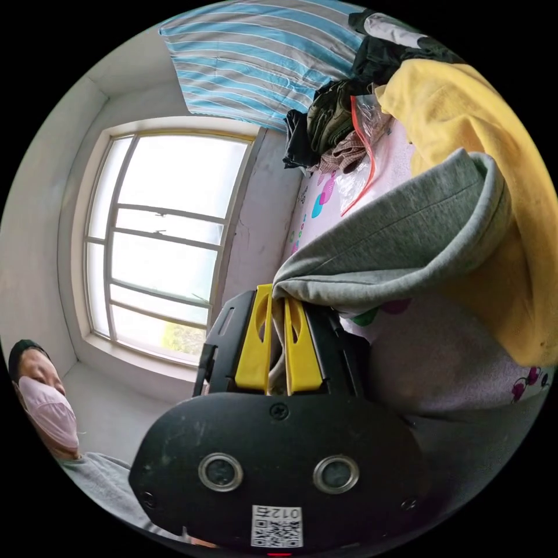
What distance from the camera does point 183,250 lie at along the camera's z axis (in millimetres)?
1412

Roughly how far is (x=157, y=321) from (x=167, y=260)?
765mm

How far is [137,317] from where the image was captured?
1.50 meters

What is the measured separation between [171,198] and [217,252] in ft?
2.38

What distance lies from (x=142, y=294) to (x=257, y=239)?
56.48 inches

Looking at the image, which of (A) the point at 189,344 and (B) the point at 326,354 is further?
(A) the point at 189,344

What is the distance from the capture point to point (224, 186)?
1323 mm

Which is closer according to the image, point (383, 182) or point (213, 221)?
point (383, 182)

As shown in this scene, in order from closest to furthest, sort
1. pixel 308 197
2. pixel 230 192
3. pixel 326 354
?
pixel 326 354 → pixel 308 197 → pixel 230 192

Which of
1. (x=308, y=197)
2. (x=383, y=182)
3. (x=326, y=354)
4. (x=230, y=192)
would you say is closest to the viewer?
(x=326, y=354)

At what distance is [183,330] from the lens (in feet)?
5.45

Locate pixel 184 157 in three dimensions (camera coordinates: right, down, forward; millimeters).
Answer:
(-936, -1236, 1140)

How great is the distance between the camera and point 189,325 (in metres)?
1.63

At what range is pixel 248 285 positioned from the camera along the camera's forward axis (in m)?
1.41

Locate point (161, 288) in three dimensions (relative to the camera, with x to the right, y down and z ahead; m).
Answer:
(-1.266, 0.042, 1.466)

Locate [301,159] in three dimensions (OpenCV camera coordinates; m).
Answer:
(0.099, -0.568, 0.616)

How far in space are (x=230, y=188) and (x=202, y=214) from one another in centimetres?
35.8

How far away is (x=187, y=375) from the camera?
1567mm

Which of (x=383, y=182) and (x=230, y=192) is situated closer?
(x=383, y=182)

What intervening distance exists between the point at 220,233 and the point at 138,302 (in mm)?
1266

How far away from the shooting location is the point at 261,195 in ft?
3.95

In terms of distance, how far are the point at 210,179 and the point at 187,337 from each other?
1.73 meters

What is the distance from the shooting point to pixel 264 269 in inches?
55.18
